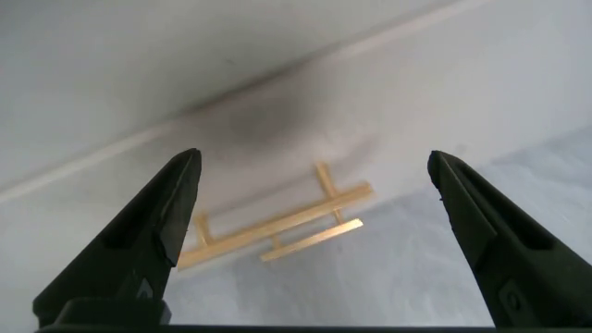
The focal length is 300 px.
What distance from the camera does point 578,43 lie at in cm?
21.1

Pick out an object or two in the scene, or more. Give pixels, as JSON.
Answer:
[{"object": "brass bar handle", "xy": [277, 225]}]

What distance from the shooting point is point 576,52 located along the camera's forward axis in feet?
0.733

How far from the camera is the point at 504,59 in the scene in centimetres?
19.2

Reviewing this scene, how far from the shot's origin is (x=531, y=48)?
0.191 meters

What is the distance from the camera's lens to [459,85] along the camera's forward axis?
0.202m

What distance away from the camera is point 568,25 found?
0.603ft
